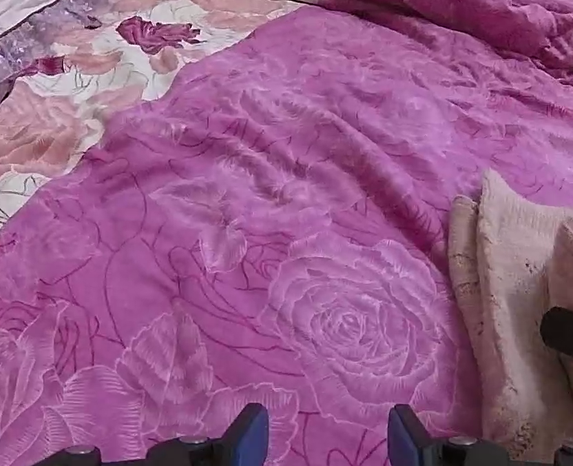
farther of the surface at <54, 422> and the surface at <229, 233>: the surface at <229, 233>
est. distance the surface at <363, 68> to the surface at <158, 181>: 28.0 centimeters
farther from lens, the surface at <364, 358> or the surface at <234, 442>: the surface at <364, 358>
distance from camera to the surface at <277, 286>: 26.4 centimeters
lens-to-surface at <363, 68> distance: 50.7 centimeters
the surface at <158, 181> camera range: 32.0 centimeters
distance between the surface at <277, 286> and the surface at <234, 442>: 16.1 centimeters
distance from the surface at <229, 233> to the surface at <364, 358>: 10.7 centimeters
